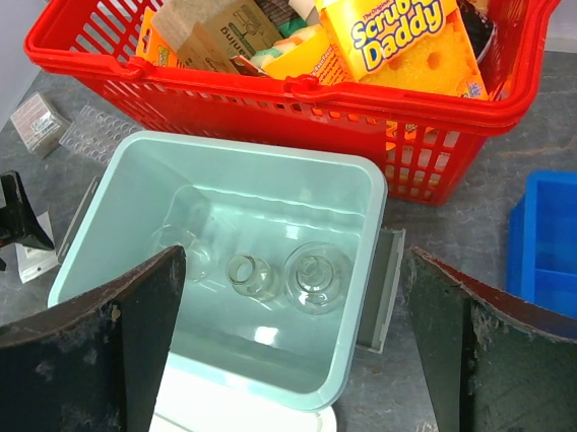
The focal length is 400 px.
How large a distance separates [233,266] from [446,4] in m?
0.311

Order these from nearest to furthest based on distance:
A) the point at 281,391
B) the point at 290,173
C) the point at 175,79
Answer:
the point at 281,391 → the point at 175,79 → the point at 290,173

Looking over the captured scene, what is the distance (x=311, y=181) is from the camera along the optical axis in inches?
15.87

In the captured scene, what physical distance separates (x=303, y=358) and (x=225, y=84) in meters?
0.298

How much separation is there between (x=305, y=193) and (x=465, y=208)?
0.622 feet

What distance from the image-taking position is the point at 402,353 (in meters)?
0.420

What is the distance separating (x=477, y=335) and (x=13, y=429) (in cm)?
9.0

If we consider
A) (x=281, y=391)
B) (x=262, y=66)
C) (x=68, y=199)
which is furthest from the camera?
(x=68, y=199)

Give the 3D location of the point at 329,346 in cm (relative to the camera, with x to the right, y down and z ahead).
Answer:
(4.5, 14.2, 43.6)

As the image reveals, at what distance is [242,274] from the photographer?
0.410 m

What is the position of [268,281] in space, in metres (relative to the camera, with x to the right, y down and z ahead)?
(-0.022, 0.072, 0.440)

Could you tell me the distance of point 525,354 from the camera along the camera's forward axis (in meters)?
0.070

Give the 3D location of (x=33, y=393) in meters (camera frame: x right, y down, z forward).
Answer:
(-0.042, 0.029, 0.066)

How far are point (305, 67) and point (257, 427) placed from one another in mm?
372

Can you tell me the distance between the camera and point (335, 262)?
439 mm

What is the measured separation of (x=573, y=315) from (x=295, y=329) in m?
0.285

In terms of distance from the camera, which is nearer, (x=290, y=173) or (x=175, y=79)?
(x=175, y=79)

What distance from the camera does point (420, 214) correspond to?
0.468 meters

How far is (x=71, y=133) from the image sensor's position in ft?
2.056

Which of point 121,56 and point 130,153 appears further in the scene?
point 121,56

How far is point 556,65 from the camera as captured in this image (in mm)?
493

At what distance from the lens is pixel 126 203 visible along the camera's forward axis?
17.35 inches
